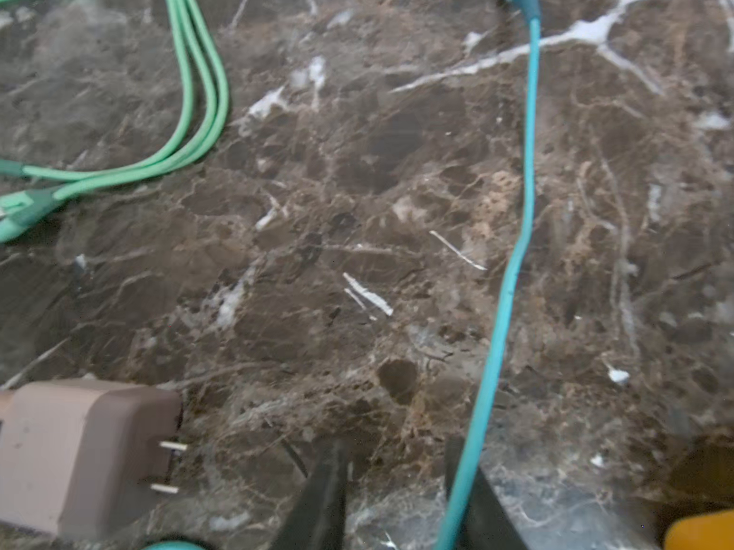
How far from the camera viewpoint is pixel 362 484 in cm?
12.2

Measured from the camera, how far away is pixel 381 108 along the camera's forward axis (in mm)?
152

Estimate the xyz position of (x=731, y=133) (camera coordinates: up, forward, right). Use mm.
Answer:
(59, 128, 163)

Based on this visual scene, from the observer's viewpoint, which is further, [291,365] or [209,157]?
[209,157]

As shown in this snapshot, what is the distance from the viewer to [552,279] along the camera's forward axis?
0.127 meters

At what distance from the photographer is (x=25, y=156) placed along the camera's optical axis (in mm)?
171

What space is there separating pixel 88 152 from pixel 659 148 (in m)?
0.266

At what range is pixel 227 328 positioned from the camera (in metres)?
0.141

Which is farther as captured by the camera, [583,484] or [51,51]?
[51,51]

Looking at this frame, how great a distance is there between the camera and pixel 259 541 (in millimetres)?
123

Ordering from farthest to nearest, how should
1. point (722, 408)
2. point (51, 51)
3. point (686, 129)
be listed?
point (51, 51), point (686, 129), point (722, 408)

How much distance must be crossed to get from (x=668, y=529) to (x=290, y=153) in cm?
20.5

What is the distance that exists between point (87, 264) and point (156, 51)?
10.6 cm

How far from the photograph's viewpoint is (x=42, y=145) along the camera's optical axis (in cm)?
17.1

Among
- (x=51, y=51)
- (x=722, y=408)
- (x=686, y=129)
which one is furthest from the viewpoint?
(x=51, y=51)

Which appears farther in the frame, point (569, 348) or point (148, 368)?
point (148, 368)

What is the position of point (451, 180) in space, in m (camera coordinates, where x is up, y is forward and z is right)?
(0.040, 0.141, 0.039)

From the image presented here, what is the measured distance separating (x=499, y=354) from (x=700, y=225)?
101 millimetres

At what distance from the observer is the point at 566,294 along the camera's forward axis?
4.92 inches

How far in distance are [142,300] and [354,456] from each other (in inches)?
4.34

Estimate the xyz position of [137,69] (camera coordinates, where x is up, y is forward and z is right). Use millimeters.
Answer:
(97, 173, -115)

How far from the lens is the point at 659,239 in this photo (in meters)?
0.124

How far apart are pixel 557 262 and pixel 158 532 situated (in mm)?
187
